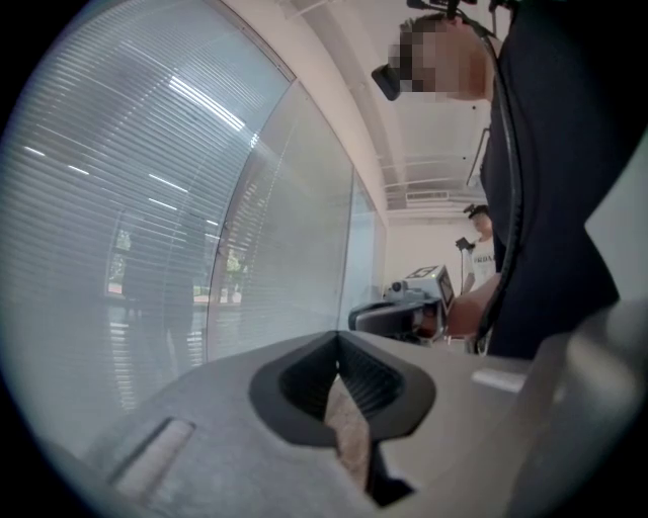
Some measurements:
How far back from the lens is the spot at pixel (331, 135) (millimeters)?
The spot at pixel (331, 135) sits about 1123 mm away.
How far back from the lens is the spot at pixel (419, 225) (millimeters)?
The spot at pixel (419, 225) sits about 3272 mm away.
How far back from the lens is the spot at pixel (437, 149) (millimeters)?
The spot at pixel (437, 149) sits about 1960 mm away.
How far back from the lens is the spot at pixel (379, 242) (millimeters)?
The spot at pixel (379, 242) sits about 2669 mm away.
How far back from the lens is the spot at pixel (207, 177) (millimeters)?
The spot at pixel (207, 177) sits about 426 mm away.
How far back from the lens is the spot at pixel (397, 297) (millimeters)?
The spot at pixel (397, 297) sits about 237 mm away.
